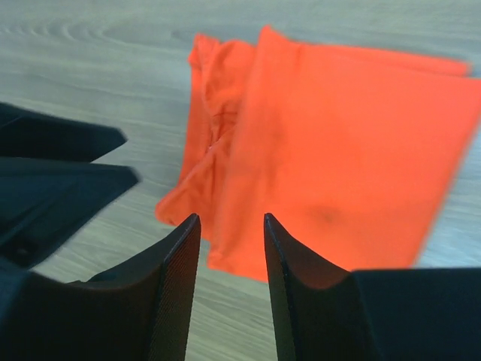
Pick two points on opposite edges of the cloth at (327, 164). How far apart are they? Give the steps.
Actual span ~ 24.0 cm
Edges: (187, 139), (447, 186)
Span in the image = sqrt((447 - 187)**2 + (186 - 139)**2) = 264 px
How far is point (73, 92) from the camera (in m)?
0.377
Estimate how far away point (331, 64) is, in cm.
23.2
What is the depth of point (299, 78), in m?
0.243
